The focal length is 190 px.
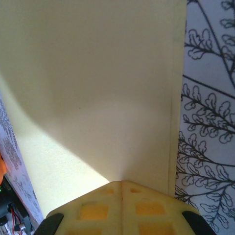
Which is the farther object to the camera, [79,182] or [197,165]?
[79,182]

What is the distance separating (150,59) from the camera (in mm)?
59

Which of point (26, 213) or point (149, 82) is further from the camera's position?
point (26, 213)

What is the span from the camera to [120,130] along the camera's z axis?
8.0cm

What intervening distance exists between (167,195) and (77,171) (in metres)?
0.066

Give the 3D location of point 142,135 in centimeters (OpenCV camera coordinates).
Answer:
(1.0, 0.7, 7.2)

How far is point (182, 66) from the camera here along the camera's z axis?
53 mm

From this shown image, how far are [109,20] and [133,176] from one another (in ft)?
0.205

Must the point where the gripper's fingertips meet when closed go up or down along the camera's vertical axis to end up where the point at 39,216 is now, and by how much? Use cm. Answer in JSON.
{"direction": "down", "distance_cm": 10.9}

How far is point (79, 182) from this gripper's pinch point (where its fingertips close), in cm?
4.3

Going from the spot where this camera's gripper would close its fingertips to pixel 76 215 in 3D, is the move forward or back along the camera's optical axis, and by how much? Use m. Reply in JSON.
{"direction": "back", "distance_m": 0.031}

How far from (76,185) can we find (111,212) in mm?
74

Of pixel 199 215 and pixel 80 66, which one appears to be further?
pixel 80 66

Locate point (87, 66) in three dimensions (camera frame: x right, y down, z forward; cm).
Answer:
(-1.3, -2.2, 8.2)

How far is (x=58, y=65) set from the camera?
0.100 m

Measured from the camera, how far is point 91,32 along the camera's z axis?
2.88 inches

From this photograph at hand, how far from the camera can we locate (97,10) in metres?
0.067

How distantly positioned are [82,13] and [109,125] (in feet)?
0.152

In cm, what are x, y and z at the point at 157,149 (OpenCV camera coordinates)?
(1.4, 1.2, 6.9)

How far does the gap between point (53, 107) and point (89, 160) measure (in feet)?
0.139

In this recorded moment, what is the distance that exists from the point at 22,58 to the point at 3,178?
0.369 meters

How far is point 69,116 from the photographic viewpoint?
0.109 m

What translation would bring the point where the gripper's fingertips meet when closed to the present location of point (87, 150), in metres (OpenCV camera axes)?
(-0.019, -0.017, 0.012)

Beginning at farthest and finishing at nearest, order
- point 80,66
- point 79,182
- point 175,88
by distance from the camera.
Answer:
point 79,182 > point 80,66 > point 175,88

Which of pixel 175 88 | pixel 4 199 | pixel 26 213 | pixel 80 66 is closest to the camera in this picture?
pixel 175 88

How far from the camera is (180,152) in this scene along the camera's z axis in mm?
63

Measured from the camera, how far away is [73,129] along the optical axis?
109 millimetres
